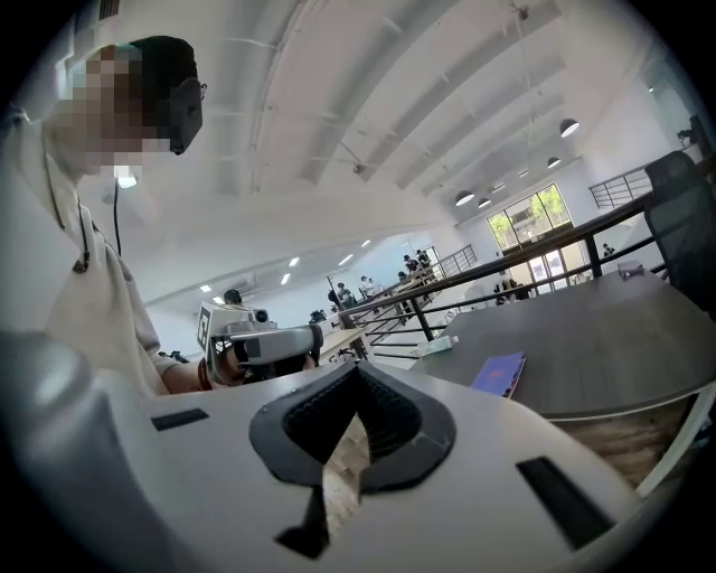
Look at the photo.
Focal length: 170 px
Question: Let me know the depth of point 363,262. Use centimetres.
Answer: Measured from the camera, point 363,262 is 586 cm away.

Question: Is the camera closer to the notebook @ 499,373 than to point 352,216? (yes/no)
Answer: yes

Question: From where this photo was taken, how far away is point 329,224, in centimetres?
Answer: In this image, the depth of point 329,224 is roughly 300 cm.

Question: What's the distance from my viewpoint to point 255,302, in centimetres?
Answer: Point 255,302 has a depth from the camera of 531 cm.

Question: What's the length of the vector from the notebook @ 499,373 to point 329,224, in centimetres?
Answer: In the real scene, the notebook @ 499,373 and point 329,224 are separated by 306 cm, point to point.

